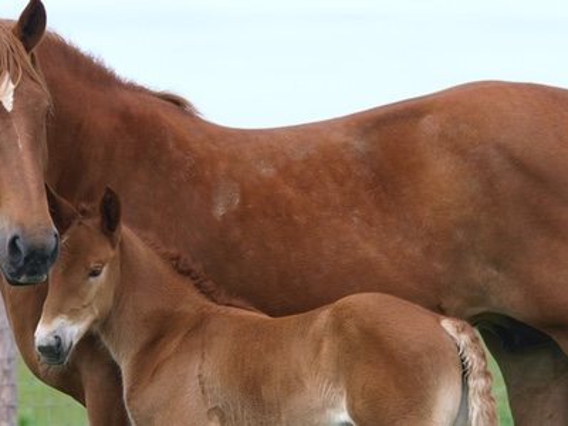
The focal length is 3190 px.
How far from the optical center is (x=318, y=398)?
991cm

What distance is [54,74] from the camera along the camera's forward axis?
10.8 meters

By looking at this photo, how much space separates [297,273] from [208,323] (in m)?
0.36

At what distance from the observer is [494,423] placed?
31.8ft

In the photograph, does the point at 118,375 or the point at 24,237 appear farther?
the point at 118,375

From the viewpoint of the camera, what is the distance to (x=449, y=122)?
37.3ft

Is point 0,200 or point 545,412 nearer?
point 0,200

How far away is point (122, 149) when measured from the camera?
1092 centimetres

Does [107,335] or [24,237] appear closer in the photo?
[24,237]

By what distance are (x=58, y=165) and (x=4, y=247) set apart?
53.4 inches

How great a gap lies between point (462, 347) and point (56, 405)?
284 inches

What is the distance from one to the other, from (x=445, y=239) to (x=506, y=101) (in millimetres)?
658

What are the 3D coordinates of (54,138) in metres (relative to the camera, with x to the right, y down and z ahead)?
(-0.77, -0.25, 10.73)

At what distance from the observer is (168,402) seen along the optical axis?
10.6m

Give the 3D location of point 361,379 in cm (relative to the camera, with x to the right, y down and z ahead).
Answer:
(24, 51, 973)

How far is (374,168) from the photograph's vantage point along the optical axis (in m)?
11.3

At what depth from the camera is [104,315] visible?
11086 mm

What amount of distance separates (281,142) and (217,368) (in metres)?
1.14

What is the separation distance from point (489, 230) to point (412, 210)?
0.91 ft

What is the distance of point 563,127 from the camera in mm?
11336

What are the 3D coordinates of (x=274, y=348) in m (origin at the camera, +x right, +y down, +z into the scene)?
(-0.03, 0.43, 10.24)
